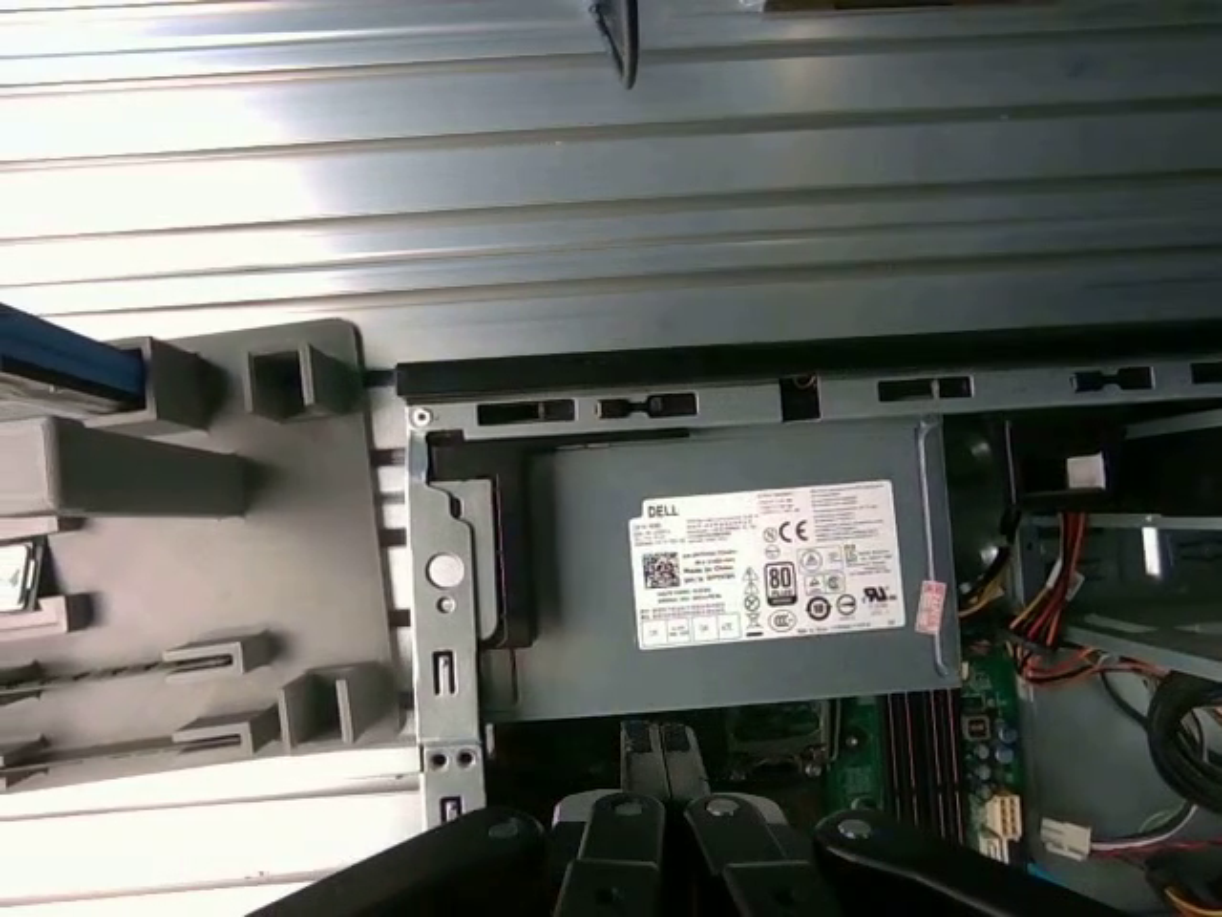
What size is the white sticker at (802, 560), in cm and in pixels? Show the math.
Physical size ≈ 7.7 cm
Edges: (634, 575), (899, 553)
Apparent size = √((899 − 634)² + (575 − 553)²) = 266 px
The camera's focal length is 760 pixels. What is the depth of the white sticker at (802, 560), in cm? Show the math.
Distance = focal length × physical size ÷ apparent size = 760 × 7.7 ÷ 266 = 22.0 cm
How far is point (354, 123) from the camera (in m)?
0.380
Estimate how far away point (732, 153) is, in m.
0.382
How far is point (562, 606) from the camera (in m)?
0.214
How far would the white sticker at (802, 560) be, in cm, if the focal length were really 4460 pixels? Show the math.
Distance = focal length × physical size ÷ apparent size = 4460 × 7.7 ÷ 266 = 129.1 cm
